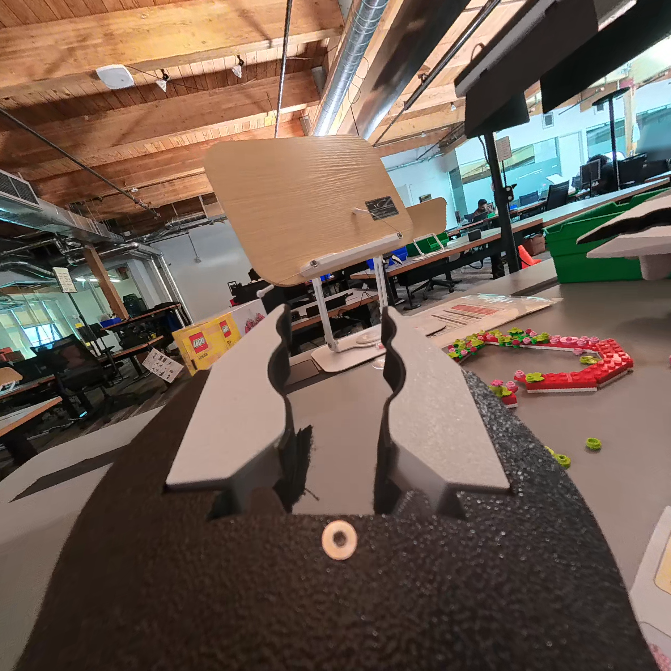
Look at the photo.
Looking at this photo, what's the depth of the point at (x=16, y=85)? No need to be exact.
2.4 meters
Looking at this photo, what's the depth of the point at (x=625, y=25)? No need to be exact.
0.5 meters
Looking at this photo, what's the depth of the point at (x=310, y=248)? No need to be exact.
0.5 meters
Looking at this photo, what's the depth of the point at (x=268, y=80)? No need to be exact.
3.9 meters
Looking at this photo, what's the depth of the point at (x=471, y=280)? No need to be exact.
4.3 meters
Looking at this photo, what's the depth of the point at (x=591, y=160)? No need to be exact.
4.4 meters
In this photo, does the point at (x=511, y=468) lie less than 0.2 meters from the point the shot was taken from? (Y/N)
Y
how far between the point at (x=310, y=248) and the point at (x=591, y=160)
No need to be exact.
6.1 meters
